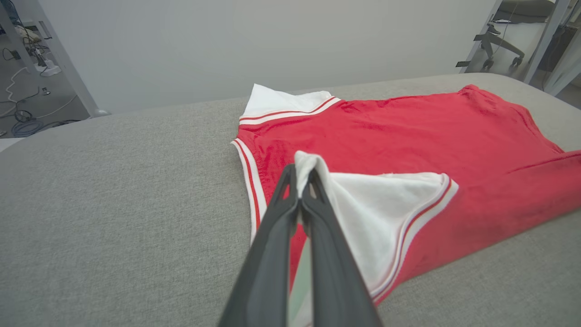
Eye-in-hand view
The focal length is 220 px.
Along the camera's viewing axis, the point at column 470, row 250 is 193 millimetres out.
The 3D distance between the point at column 209, row 241 and the point at column 470, row 250 comes to 234 millimetres.
The segment joining the point at column 208, row 42 and the point at column 391, row 144 has a length of 479 millimetres.
Measured from the camera, the farther of the point at column 132, row 165 and the point at column 440, row 42 is the point at column 440, row 42.
The distance from the camera to the point at column 458, row 42 is 724 millimetres.
From the lens, the point at column 391, row 144 is about 290 millimetres away.
The Euclidean distance from the point at column 440, row 42 to the point at column 458, row 42 measures 78 millimetres.
